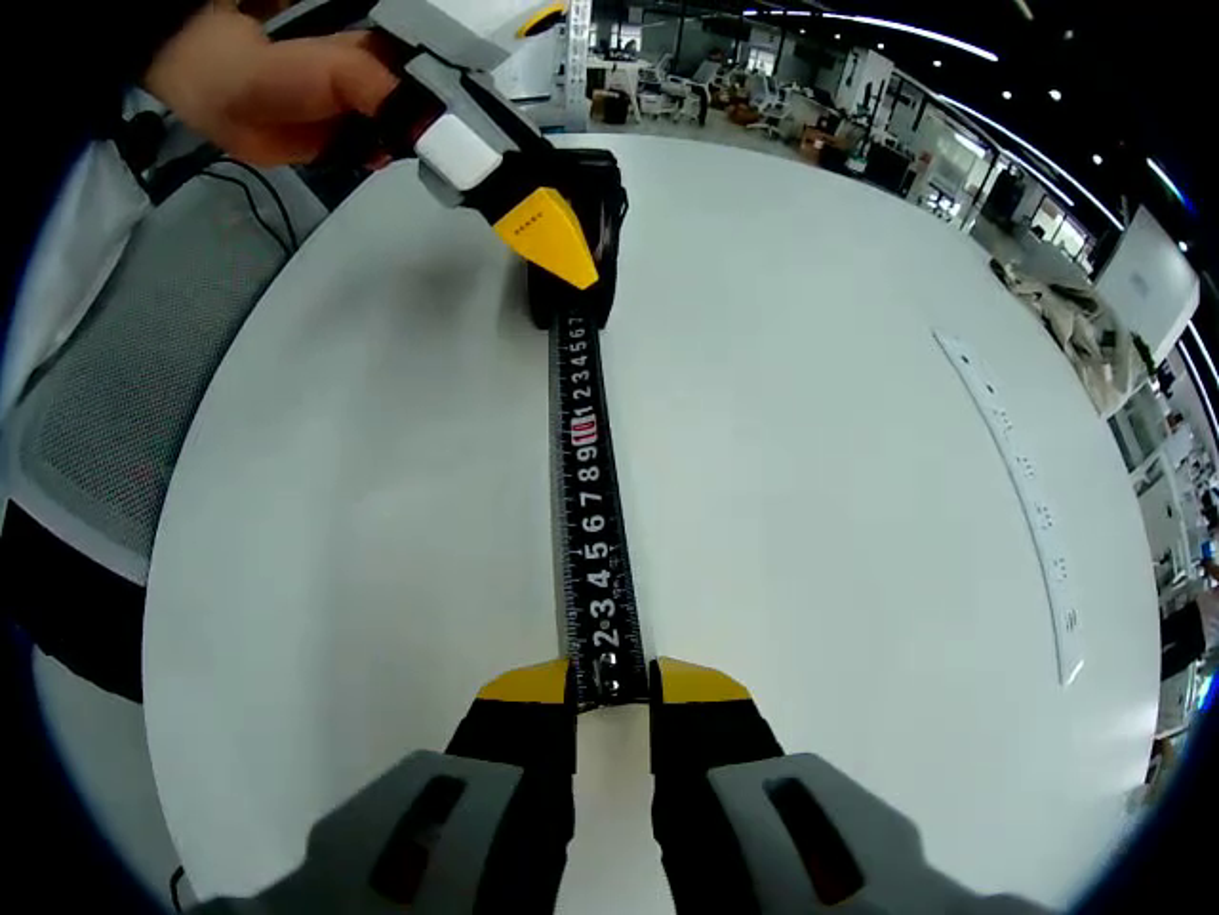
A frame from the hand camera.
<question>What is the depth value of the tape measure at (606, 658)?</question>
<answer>4.4in</answer>
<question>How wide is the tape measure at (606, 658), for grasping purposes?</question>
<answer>0.9in</answer>
